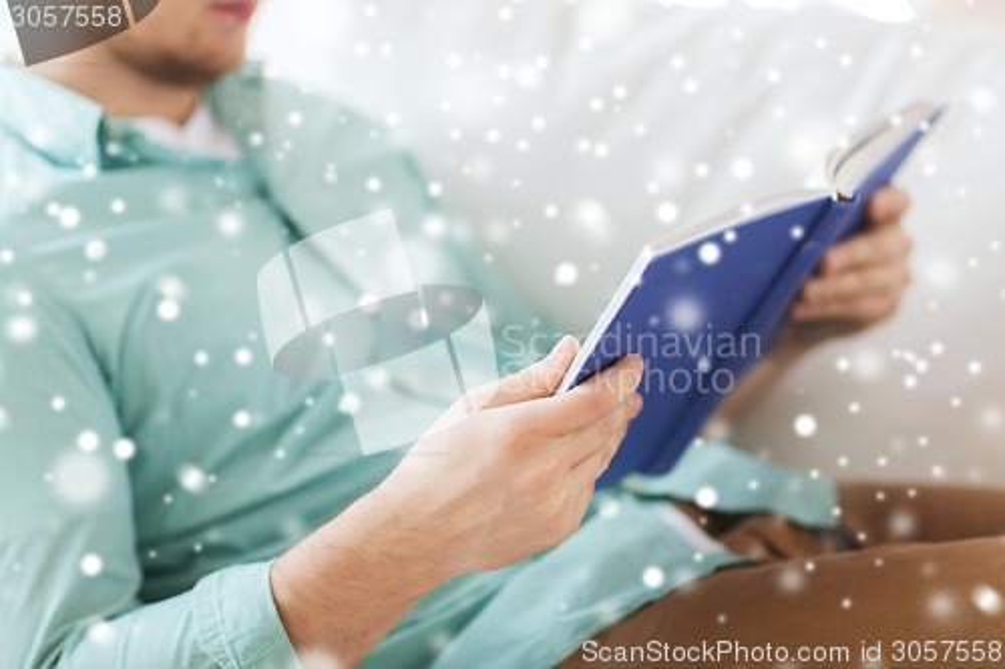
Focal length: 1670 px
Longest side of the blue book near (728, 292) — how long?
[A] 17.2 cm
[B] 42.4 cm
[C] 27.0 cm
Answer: C
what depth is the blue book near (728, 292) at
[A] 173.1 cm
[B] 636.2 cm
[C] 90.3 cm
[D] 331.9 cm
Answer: C
